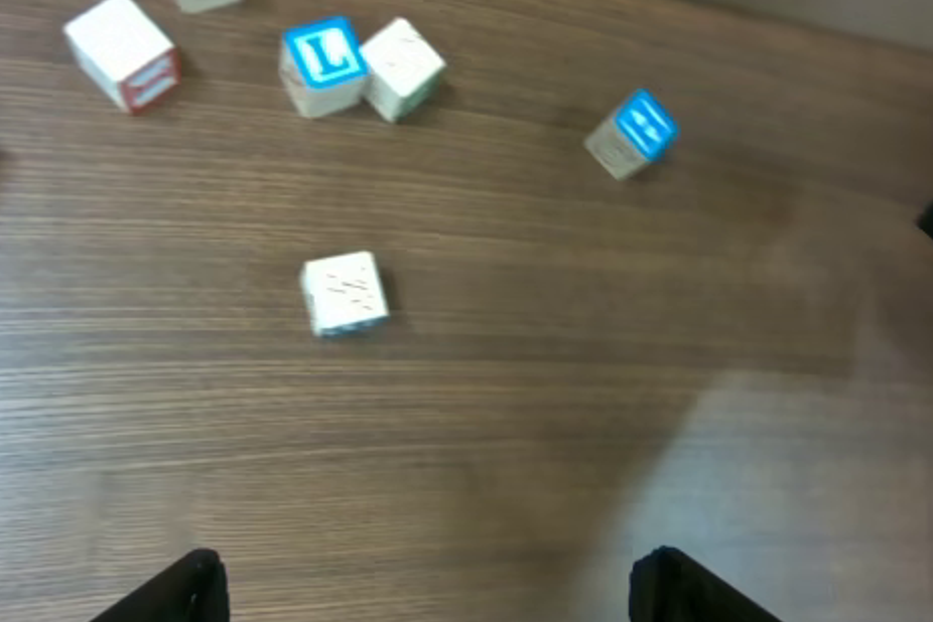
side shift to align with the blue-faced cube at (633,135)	Right 0.103 m
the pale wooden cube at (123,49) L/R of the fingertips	Left
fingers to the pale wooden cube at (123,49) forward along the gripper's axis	0.232 m
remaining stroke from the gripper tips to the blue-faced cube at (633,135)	0.291 m
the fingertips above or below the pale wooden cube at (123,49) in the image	Below
